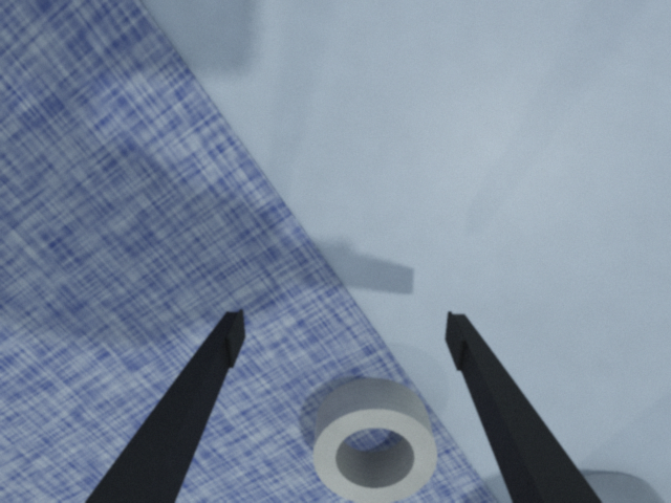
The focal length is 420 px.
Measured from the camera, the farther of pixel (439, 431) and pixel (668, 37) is pixel (439, 431).
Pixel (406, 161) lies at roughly 15cm from the camera.
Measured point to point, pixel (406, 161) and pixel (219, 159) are 7cm apart.
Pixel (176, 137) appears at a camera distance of 15cm.
